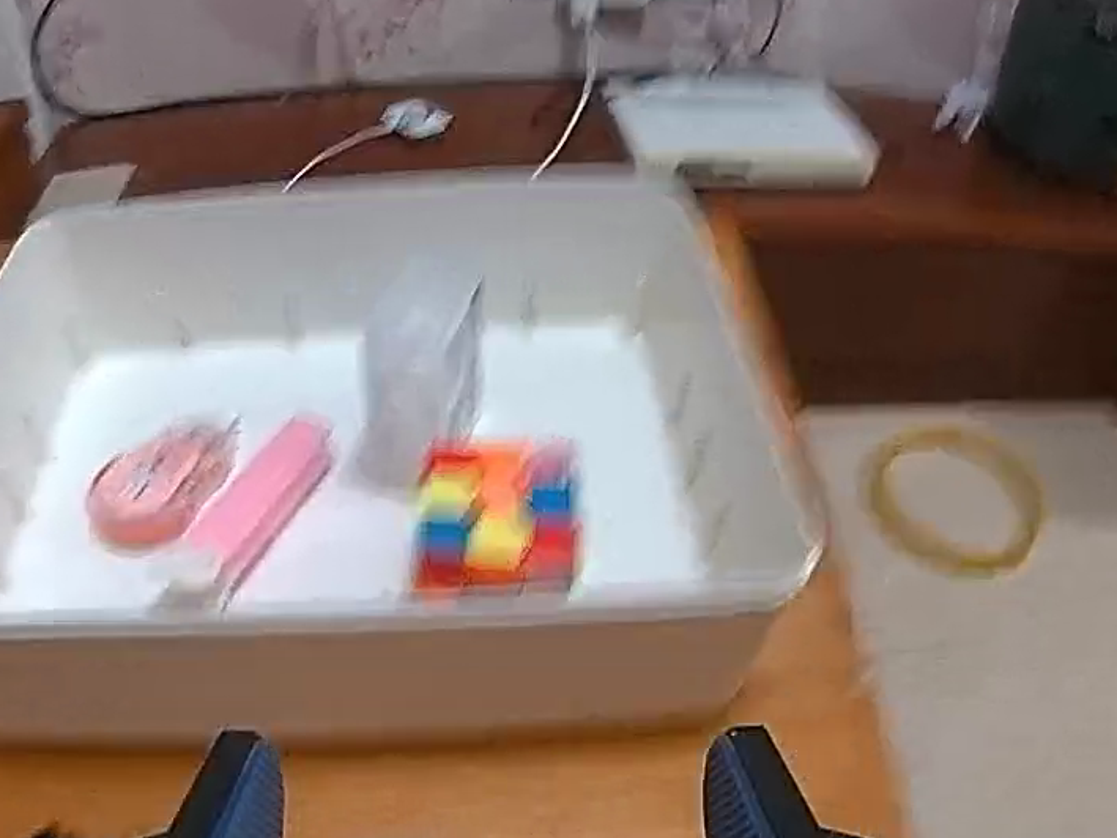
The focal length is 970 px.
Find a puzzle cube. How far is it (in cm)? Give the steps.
Position in the image: (493, 514)
Opposite edges: (418, 519), (580, 519)
Apparent size = 580 - 418 = 162 px
Real size ~ 5.4 cm
Distance from the camera = focal length * real size / apparent size = 970 * 5.4 / 162 = 32.3 cm
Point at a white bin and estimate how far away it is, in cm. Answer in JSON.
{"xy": [326, 690], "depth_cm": 29.3}
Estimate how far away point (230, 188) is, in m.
1.15
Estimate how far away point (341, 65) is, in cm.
131.8
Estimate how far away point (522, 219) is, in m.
0.44
